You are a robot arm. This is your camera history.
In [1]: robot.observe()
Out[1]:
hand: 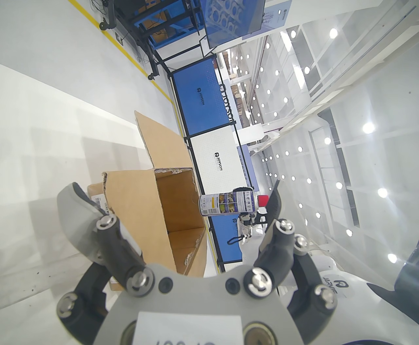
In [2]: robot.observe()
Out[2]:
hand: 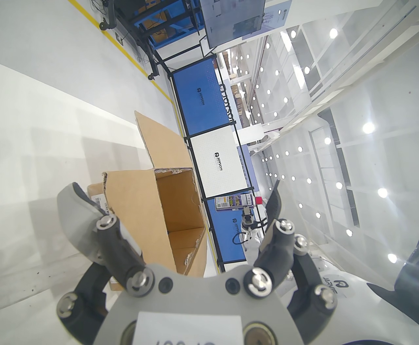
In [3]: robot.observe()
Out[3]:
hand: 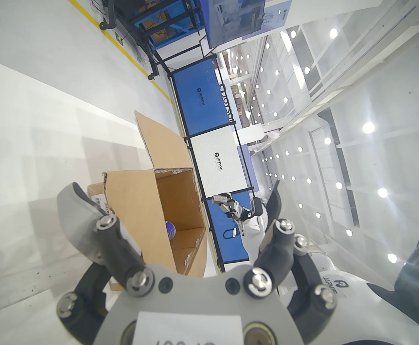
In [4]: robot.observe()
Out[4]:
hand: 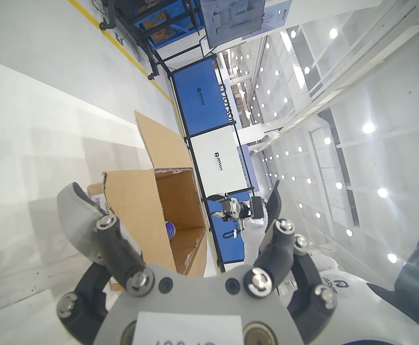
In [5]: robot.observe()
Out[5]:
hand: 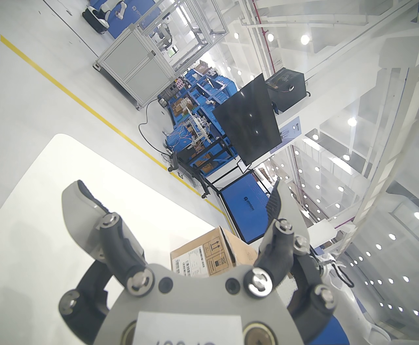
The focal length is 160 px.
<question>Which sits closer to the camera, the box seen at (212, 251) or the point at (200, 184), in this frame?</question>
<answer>the box seen at (212, 251)</answer>
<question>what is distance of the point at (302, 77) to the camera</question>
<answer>roughly 3.014 m</answer>
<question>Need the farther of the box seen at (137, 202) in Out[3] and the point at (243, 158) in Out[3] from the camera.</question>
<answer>the point at (243, 158) in Out[3]</answer>
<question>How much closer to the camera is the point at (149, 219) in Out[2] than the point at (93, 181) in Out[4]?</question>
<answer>0.096 m</answer>
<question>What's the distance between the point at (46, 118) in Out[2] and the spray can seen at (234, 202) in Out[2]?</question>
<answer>roughly 0.607 m</answer>
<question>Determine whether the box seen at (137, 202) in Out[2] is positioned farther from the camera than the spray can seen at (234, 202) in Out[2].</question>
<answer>no</answer>
